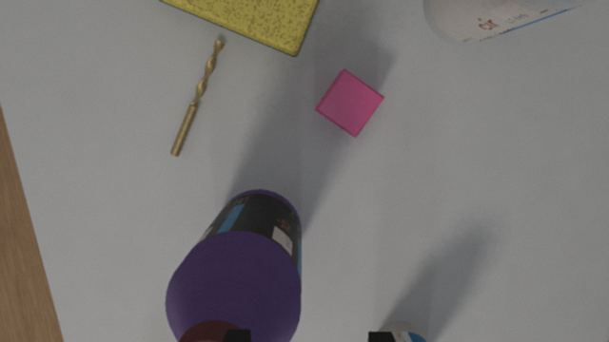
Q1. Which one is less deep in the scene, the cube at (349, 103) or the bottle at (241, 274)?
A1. the bottle

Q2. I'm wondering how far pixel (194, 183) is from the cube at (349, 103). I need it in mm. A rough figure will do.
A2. about 128 mm

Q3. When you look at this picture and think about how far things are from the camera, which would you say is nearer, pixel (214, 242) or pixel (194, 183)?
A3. pixel (214, 242)

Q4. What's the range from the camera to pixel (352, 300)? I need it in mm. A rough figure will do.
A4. about 313 mm

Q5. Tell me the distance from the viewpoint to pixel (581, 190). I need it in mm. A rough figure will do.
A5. about 300 mm

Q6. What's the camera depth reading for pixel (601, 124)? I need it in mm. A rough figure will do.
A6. about 292 mm

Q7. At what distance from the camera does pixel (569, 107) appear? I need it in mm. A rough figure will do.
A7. about 290 mm

